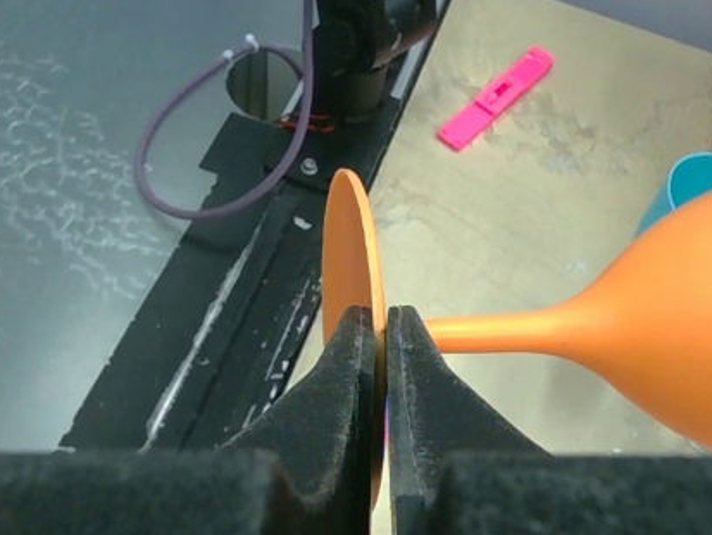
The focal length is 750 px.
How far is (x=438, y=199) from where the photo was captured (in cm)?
62.1

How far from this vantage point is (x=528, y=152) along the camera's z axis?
0.662 m

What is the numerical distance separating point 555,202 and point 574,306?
484 mm

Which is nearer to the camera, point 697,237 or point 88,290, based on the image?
point 697,237

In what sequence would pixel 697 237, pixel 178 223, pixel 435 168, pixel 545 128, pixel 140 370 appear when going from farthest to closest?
pixel 545 128 > pixel 435 168 > pixel 178 223 > pixel 140 370 > pixel 697 237

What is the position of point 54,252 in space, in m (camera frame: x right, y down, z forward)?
(-0.214, -0.011, 0.540)

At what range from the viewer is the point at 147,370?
0.501 meters

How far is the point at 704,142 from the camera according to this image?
699 mm

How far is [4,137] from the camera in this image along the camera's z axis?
0.588 m

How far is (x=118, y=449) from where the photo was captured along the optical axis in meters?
0.473

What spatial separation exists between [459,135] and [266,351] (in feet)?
0.876

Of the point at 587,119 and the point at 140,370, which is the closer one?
the point at 140,370

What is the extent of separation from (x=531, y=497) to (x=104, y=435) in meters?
0.481

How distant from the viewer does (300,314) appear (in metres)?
0.542

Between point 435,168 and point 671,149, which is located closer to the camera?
point 435,168

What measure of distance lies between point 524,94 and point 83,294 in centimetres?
43.2

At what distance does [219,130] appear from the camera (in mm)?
620

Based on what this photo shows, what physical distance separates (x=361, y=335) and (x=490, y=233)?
49.7 centimetres

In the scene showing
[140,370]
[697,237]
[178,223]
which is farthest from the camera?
[178,223]

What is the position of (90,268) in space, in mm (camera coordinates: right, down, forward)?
(-187, 0, 537)

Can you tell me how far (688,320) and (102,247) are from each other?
0.464 metres

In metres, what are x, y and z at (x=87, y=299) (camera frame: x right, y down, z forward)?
(-0.185, 0.022, 0.524)

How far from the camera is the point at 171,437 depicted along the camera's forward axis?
0.481m
